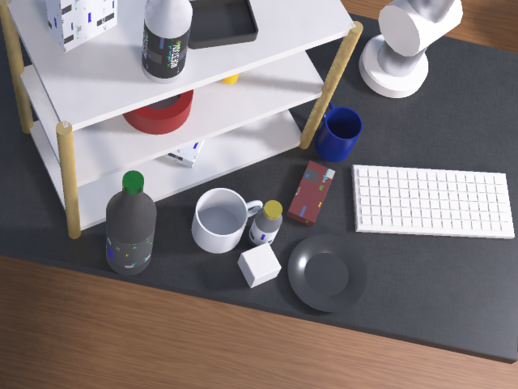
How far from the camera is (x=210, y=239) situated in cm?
141.9

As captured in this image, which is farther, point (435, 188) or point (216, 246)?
point (435, 188)

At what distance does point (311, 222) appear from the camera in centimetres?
150.5

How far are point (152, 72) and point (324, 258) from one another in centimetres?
52.2

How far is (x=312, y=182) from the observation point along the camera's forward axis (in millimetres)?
1532

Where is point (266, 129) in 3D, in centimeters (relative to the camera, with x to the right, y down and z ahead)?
(1.4, -12.1, 156.8)

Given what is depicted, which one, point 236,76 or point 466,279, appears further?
point 466,279

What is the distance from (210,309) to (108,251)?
1.015 metres

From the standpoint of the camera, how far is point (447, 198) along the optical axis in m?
1.569

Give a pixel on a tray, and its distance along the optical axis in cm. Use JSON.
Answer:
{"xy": [221, 23], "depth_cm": 120.8}

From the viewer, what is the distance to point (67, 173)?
120.6 cm

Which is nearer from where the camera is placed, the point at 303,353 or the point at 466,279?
the point at 466,279

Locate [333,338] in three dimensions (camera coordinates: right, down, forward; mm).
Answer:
(209, 405, 2381)

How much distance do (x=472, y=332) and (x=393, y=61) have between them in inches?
20.52

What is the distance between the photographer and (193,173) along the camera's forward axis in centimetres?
150.7

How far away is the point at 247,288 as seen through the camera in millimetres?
1453

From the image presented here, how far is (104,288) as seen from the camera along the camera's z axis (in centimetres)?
233.4

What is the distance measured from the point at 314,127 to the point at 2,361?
1181 mm
